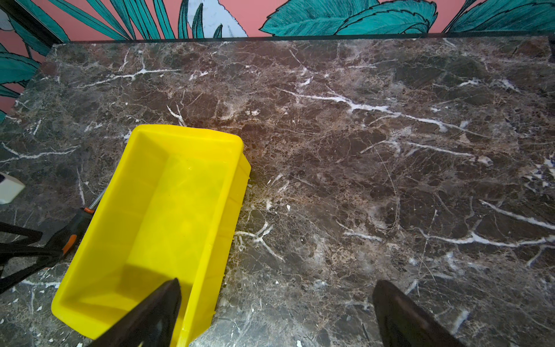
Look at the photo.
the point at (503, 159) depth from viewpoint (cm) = 26
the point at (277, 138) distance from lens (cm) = 33
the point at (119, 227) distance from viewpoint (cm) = 27
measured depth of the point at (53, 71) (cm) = 53
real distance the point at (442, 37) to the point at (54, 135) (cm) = 81
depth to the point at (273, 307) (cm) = 25
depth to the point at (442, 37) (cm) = 34
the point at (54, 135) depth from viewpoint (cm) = 44
